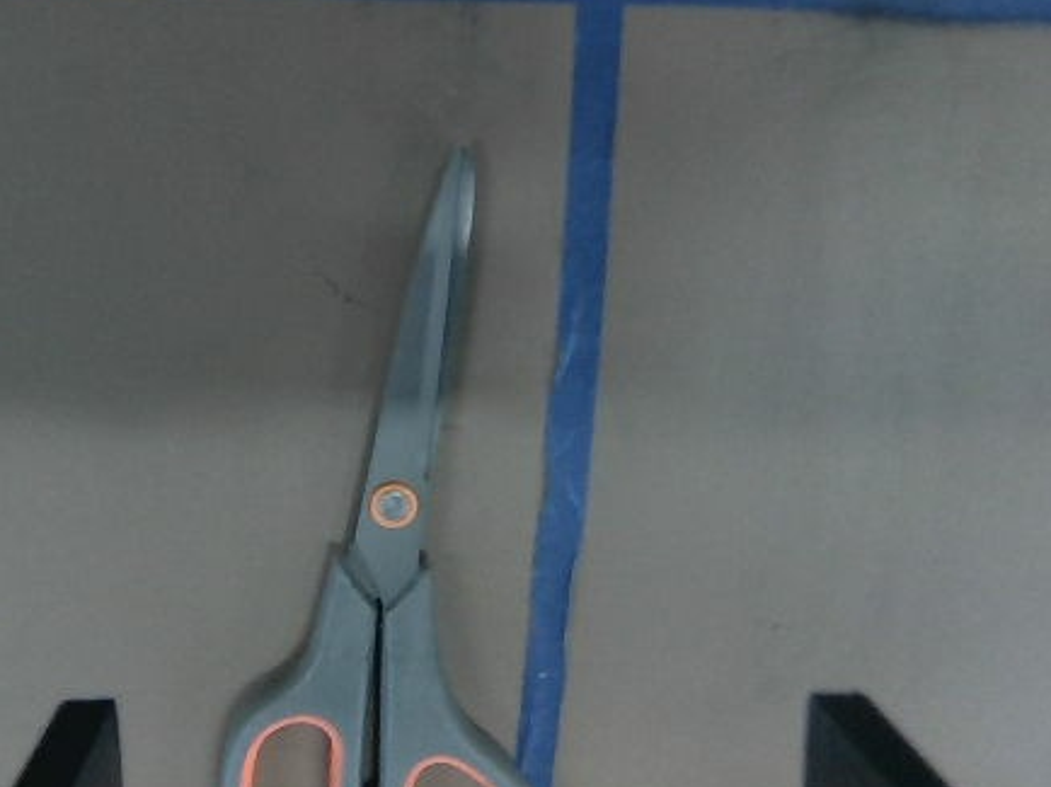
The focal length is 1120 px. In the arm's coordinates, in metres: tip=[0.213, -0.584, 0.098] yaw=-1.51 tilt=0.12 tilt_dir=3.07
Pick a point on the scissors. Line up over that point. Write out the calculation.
Scissors: at (369, 686)
Spot straight below the gripper: (427, 477)
Error right in the picture ≈ -0.014 m
Error up in the picture ≈ -0.051 m
Picture right, in the arm's axes = (cos(yaw), sin(yaw)) = (cos(-1.51), sin(-1.51)) = (0.061, -0.998)
Picture up, in the arm's axes = (-sin(yaw), cos(yaw)) = (0.998, 0.061)
Move = error right × picture right + error up × picture up = -0.014 × (0.061, -0.998) + (-0.051) × (0.998, 0.061) = (-0.052, 0.011) m
Goal = tip + move = (0.213, -0.584) + (-0.052, 0.011) = (0.161, -0.573) m
Distance to move = √((-0.052)² + 0.011²) = 0.053 m
Lined up before the move (within 0.02 m)? 0.053 ≥ 0.02, so no
